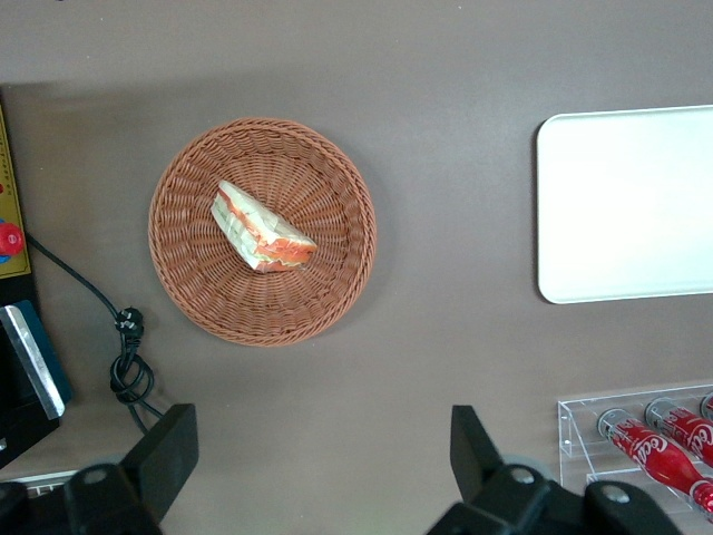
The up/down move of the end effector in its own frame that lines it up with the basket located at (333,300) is 5.3 cm down.
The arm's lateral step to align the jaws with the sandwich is 9.7 cm left.
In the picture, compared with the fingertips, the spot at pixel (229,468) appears lower.
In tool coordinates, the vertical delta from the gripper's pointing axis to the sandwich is 4.6 cm up.
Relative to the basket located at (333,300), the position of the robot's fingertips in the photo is lower.
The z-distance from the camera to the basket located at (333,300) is 58.0 cm.
